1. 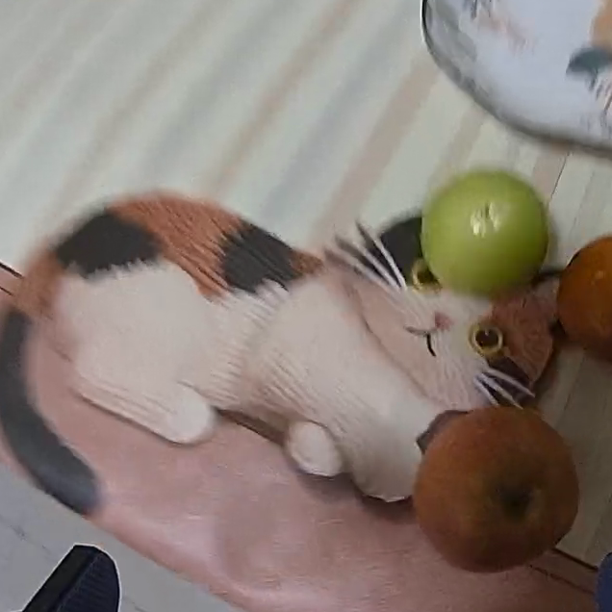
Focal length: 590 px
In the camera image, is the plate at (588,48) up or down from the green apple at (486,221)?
Up.
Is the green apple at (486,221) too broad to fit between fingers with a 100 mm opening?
No.
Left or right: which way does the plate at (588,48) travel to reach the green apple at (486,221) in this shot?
Left.
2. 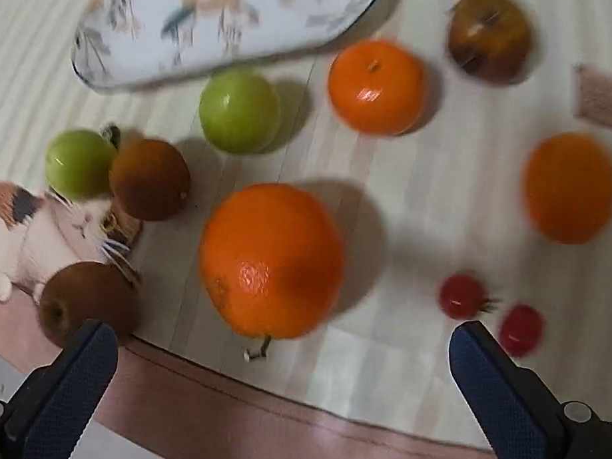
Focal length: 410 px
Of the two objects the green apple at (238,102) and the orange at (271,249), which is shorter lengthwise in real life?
The green apple.
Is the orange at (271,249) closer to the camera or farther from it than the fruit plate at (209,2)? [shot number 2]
Closer.
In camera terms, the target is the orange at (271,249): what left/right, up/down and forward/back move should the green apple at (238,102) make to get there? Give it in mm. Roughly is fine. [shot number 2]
20 mm to the right, then 80 mm down, then 40 mm back.
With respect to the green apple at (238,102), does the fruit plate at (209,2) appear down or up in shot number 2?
Up.
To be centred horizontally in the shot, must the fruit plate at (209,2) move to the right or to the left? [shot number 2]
Right.
